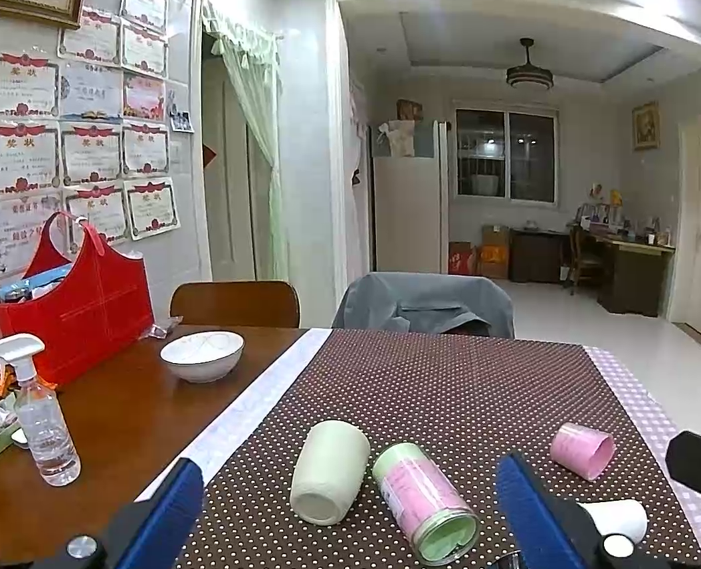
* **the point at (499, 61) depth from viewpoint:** 399 cm
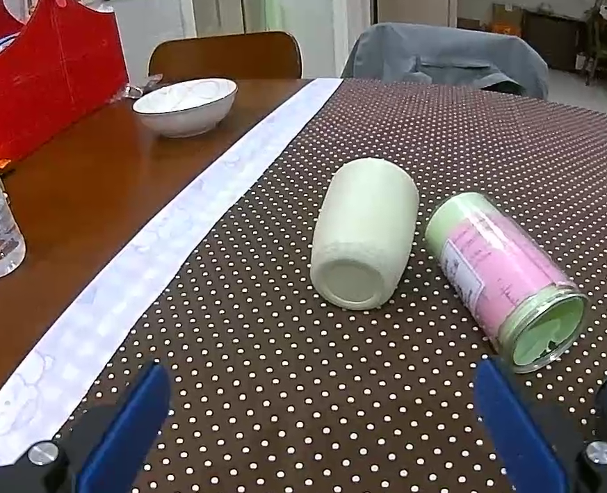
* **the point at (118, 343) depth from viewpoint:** 30 cm
